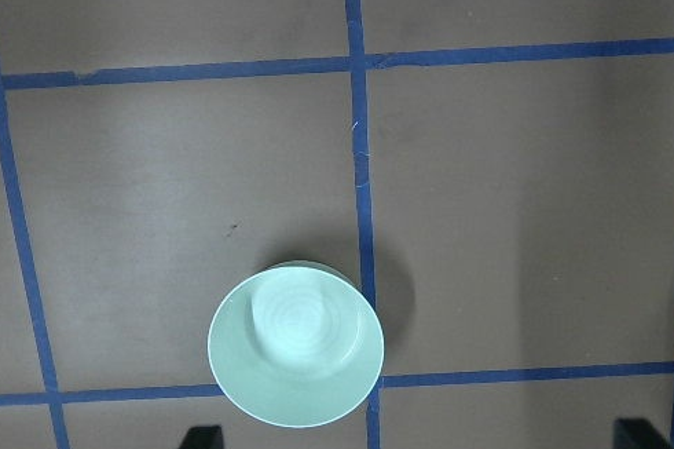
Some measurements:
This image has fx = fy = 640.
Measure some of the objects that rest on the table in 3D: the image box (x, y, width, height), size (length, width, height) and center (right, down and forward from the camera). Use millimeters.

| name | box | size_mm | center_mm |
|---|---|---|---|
| light green cup | [208, 262, 176, 166] | [118, 104, 39] | [-27, 84, 460] |

